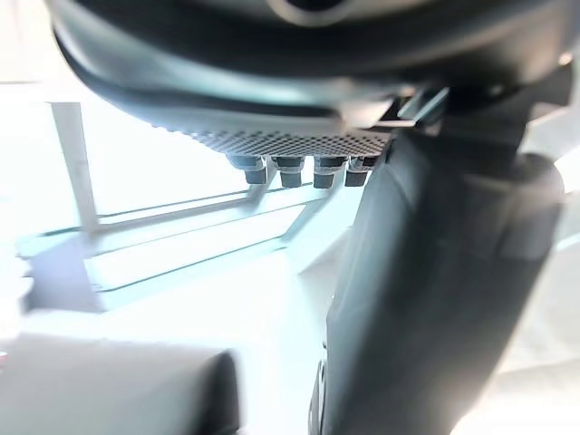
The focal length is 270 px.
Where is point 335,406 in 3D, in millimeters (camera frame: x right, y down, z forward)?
(8, 40, 62)

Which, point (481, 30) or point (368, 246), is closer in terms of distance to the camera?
point (481, 30)

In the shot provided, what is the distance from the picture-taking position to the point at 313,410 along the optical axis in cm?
9.6

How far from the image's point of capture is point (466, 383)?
4.9 centimetres

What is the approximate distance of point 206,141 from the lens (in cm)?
7.3

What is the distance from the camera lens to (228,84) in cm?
4.5

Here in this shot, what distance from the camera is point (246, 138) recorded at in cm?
6.9

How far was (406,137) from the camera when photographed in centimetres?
4.7

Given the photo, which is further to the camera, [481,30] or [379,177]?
[379,177]

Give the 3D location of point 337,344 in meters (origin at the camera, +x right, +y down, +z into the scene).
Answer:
(0.009, 0.027, 0.064)

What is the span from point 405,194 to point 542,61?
0.087 ft

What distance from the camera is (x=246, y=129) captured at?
61 millimetres

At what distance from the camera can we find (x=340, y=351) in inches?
2.46

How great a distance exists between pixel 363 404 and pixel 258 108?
63mm

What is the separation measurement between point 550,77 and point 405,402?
6.2 cm

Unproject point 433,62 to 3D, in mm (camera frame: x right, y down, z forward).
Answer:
(19, -25, 40)

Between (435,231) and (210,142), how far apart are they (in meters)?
0.060

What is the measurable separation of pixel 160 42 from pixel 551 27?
0.182 feet

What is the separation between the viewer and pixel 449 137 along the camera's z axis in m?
0.043

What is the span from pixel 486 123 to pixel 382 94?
1.7cm
